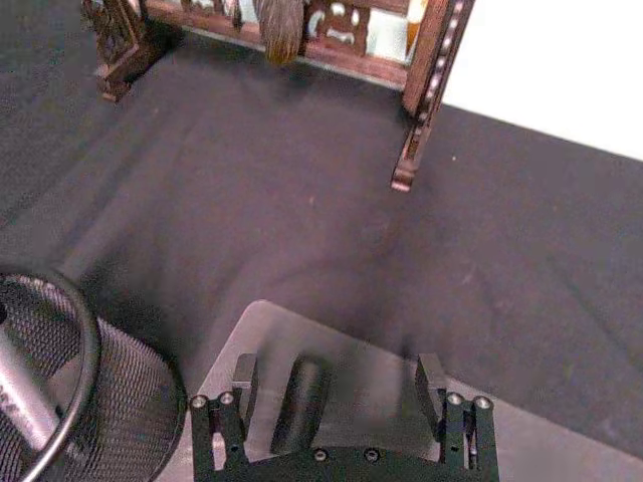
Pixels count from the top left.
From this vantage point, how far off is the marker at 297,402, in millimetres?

192 mm

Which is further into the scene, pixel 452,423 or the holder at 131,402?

the holder at 131,402

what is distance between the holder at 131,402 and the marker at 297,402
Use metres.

0.074 m

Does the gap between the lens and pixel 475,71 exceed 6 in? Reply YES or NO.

YES

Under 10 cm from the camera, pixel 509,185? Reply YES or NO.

NO

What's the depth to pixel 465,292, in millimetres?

242 mm

